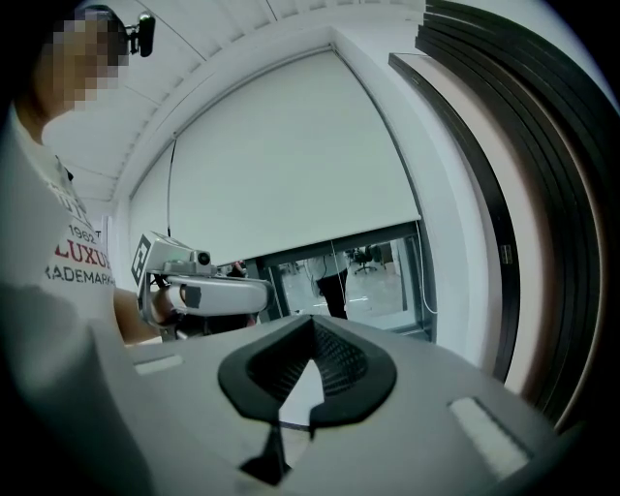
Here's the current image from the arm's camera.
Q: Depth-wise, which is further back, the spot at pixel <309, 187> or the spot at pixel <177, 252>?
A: the spot at pixel <309, 187>
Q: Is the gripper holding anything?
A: No, the gripper doesn't appear to be holding anything.
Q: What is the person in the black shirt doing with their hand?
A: The shirt is white, and the hand is at a gripper device.
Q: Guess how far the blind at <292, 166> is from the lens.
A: roughly 26.4 inches
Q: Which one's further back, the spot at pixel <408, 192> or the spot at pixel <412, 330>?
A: the spot at pixel <412, 330>
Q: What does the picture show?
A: A fisheye view from a gripper shows a person in a printed shirt beside another handheld device, with a pale blind partly covering a window behind.
